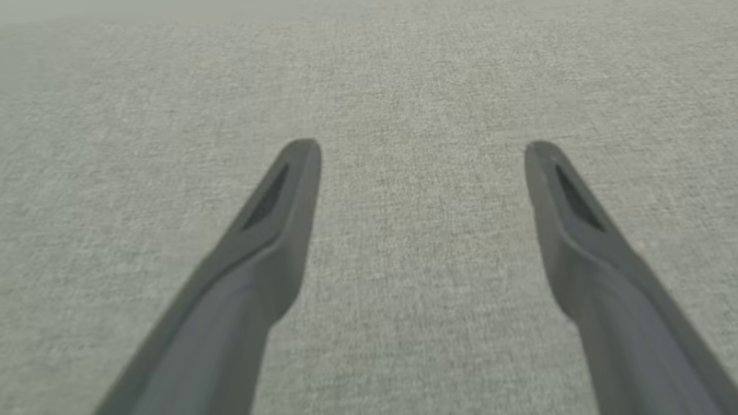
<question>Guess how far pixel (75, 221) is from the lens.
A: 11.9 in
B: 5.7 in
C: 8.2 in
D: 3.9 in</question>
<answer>C</answer>
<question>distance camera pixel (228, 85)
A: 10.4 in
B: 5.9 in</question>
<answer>A</answer>
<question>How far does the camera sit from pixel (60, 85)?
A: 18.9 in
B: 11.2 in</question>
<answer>B</answer>
